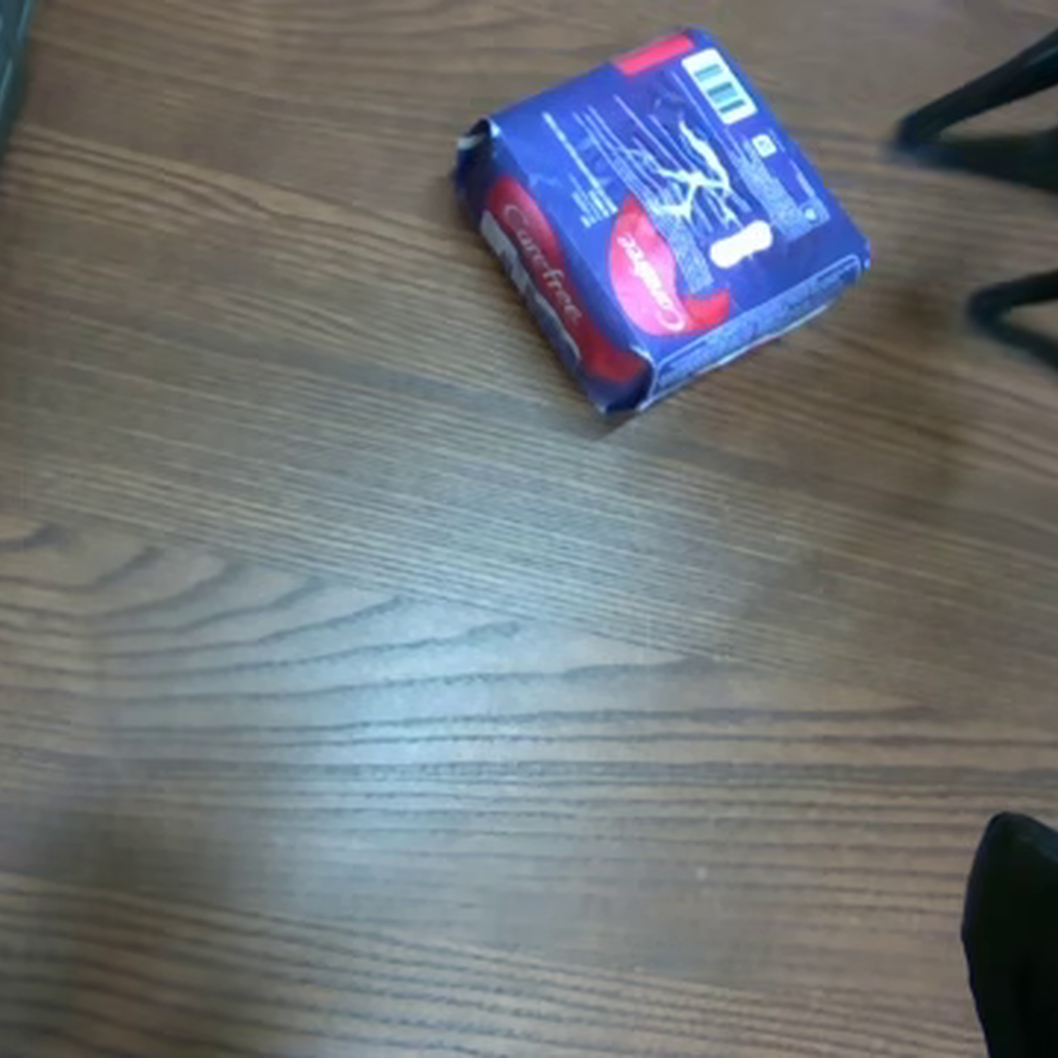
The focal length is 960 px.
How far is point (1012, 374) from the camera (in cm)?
44.4
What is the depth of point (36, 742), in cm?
33.5
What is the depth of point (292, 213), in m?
0.399
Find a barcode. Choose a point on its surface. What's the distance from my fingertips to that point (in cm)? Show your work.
Where the fingertips would meet: at (442, 868), depth ≈ 9.5 cm
Barcode: at (703, 63), depth ≈ 38.4 cm
Forward = object depth − fingertip depth = 38.4 − 9.5 = 28.9 cm
Right of the fingertips ≈ 10.3 cm
Down from the fingertips ≈ -22.3 cm
Straight-line distance = √(forward² + right² + down²) = √(28.9² + 10.3² + (-22.3)²) = 37.9 cm
